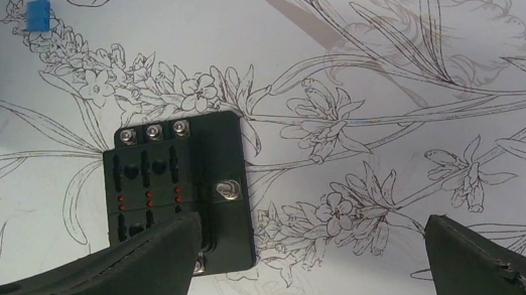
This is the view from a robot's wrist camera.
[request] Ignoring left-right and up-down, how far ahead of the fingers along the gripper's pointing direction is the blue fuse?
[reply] 14.3 cm.
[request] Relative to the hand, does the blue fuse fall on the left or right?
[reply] Left.
